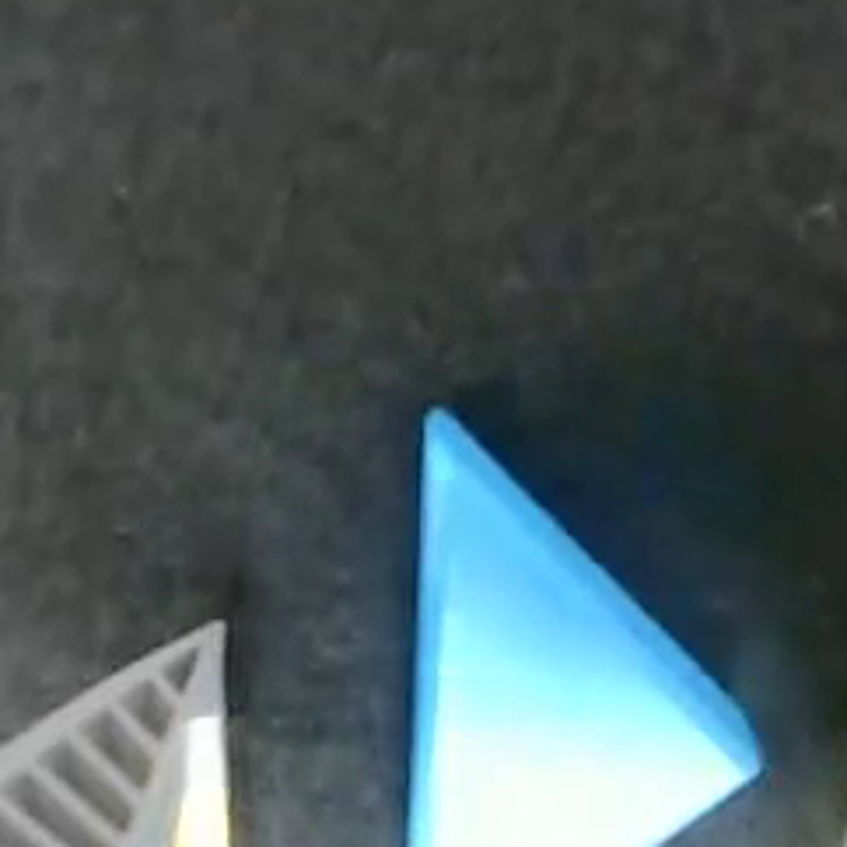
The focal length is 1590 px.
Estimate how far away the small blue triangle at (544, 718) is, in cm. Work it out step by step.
True size ≈ 2.3 cm
Edges: (414, 713), (747, 726)
Apparent size = √((747 - 414)² + (726 - 713)²) = 333 px
Depth = focal length · true size / apparent size = 1590 · 2.3 / 333 = 11.0 cm
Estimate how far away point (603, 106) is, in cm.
9.9
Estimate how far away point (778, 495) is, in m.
0.11
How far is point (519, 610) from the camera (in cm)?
10.6
